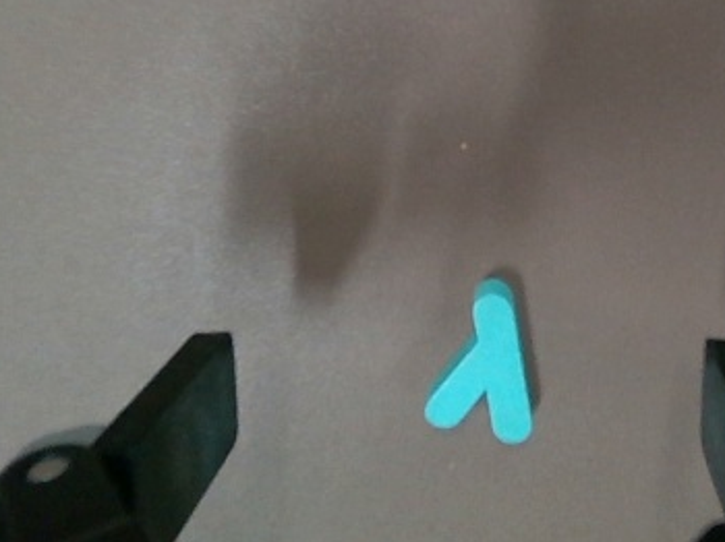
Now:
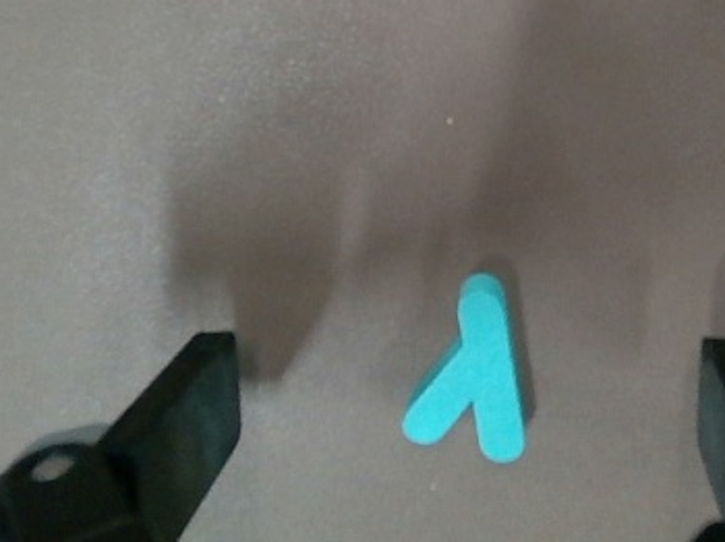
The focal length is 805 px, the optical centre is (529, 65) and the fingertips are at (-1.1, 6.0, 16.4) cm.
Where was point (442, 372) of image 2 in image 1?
[459, 365]
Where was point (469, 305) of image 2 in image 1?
[482, 306]
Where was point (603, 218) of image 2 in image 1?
[601, 228]
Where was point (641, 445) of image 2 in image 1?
[642, 428]
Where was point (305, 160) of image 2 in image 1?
[335, 181]
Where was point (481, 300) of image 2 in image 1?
[493, 303]
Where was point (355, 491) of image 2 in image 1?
[381, 469]
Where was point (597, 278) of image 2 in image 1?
[596, 280]
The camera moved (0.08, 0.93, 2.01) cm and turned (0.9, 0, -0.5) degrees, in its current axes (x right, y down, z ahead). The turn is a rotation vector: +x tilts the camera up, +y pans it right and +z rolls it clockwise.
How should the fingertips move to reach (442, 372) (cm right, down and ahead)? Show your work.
Same point in image 1: (459, 365)
Lens distortion: small
Corrected for the turn = (459, 365) rotated by (-0.9, 0, 0.5) degrees = (456, 379)
Parallax in x = 456 - 442 = 14 px
Pixels from centre = 456 - 529 = -73 px
Depth = (focal length * move right - pixels from centre * move ahead) / parallax = (805 * 0.08 - (-73) * 2.01) / 14 = (64.4 - (-146.73)) / 14 = 211.13 / 14 = 15.1 cm
Right of the camera = (x - centre x) * depth / focal length = (442 - 529) * 15.1 / 805 = -1.6 cm
Down from the camera = (y - centre y) * depth / focal length = (372 - 65) * 15.1 / 805 = 5.8 cm
Offset = (right, down, depth) - fingertips = (-1.6, 5.8, 15.1) - (-1.1, 6.0, 16.4) = (-0.5, -0.2, -1.3) cm
If I closed now, would that point be between the fingertips? yes
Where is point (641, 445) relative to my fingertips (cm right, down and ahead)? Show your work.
Same point in image 1: (642, 428)
Lens distortion: small
Corrected for the turn = (642, 428) rotated by (-0.9, 0, 0.5) degrees = (640, 444)
Parallax in x = 640 - 641 = -1 px, too small to triangulate
Depth: about 15.9 cm
Right of the camera = (x - centre x) * depth / focal length = (641 - 529) * 15.9 / 805 = 2.2 cm
Down from the camera = (y - centre y) * depth / focal length = (445 - 65) * 15.9 / 805 = 7.5 cm
Offset = (right, down, depth) - fingertips = (2.2, 7.5, 15.9) - (-1.1, 6.0, 16.4) = (3.3, 1.5, -0.5) cm
If I closed now, would that point be between the fingertips? maybe
